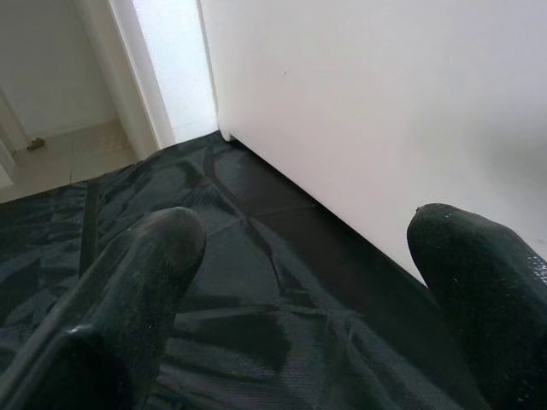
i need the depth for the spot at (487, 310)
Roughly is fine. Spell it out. Sixty-eight millimetres.
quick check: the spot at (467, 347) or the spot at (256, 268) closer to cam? The spot at (467, 347).
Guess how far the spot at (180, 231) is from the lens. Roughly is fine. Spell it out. Eighty-three millimetres.
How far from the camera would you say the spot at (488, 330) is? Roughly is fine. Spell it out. Sixty-eight millimetres.
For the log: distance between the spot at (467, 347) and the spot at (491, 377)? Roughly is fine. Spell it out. Eight millimetres.
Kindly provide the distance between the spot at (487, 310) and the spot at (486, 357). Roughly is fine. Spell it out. Ten millimetres.
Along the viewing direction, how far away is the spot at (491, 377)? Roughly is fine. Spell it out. Sixty-seven millimetres.
